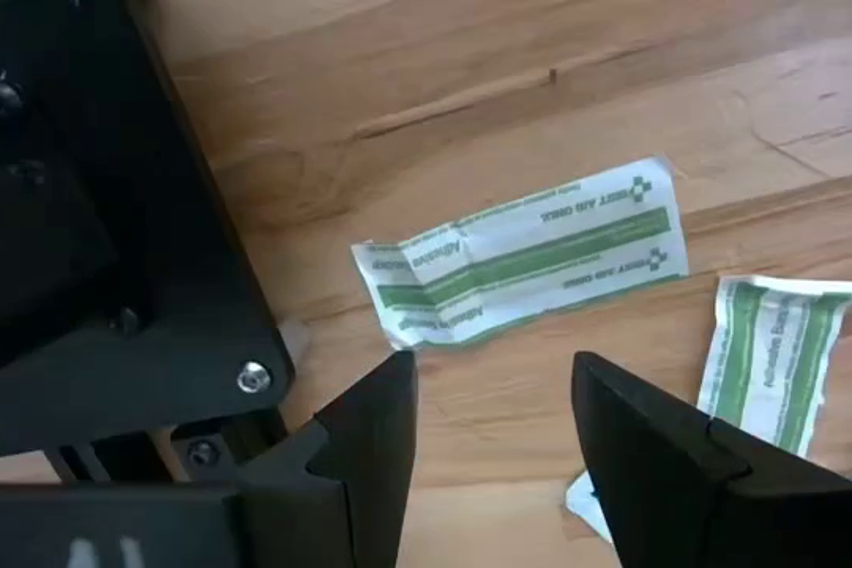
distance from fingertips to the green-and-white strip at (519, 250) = 40 mm.
